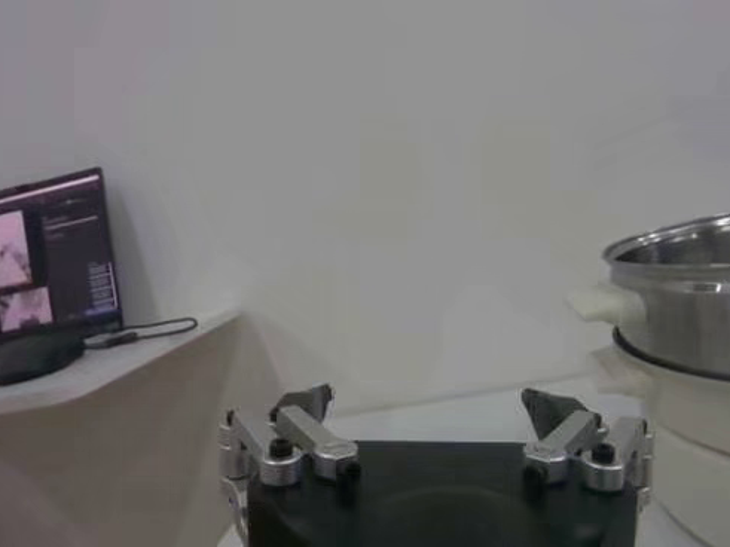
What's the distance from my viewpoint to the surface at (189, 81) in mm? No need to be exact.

790mm

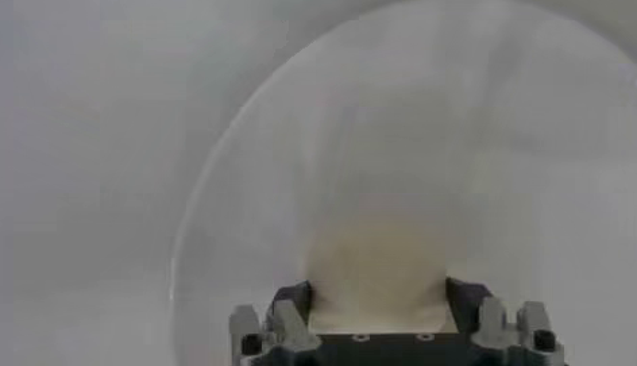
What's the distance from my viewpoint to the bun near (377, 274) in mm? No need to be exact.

223mm

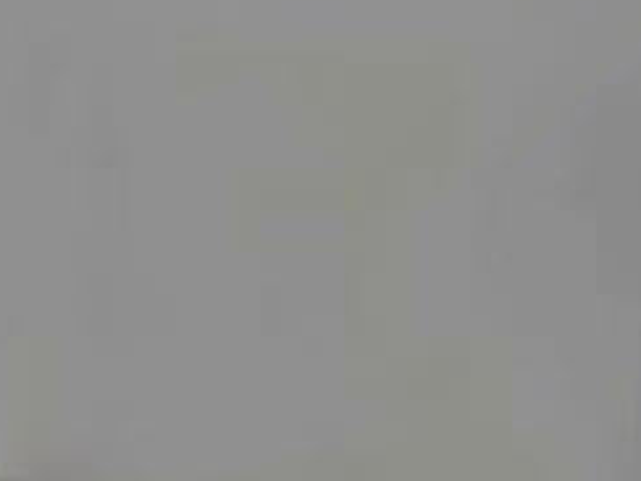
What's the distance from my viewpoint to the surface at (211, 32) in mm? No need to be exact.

735mm

